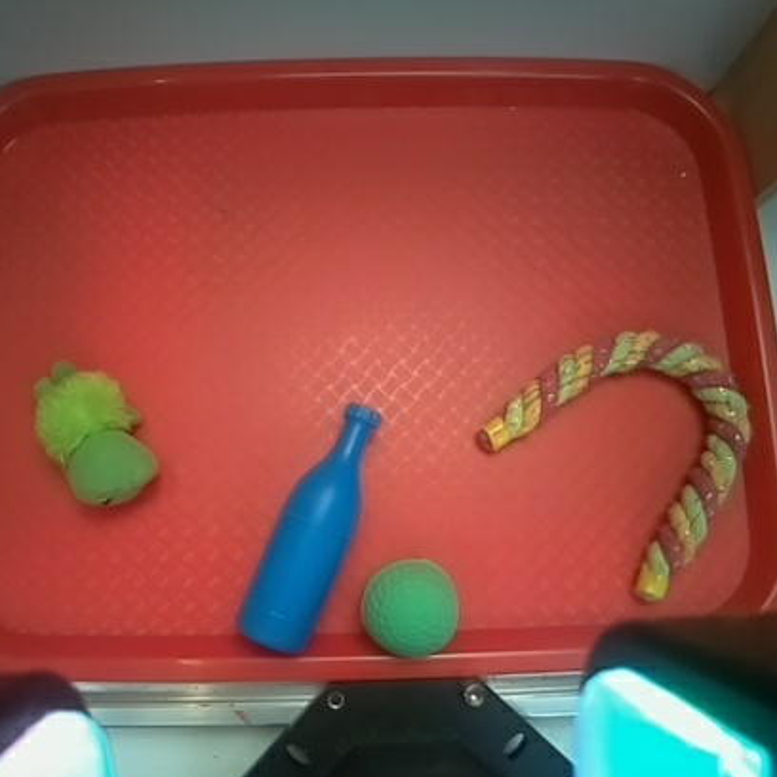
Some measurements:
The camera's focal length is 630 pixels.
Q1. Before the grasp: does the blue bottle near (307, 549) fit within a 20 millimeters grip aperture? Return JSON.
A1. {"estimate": false}

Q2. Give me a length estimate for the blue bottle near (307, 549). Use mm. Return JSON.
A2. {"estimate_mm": 110}

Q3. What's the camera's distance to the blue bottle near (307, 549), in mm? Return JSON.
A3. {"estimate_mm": 263}

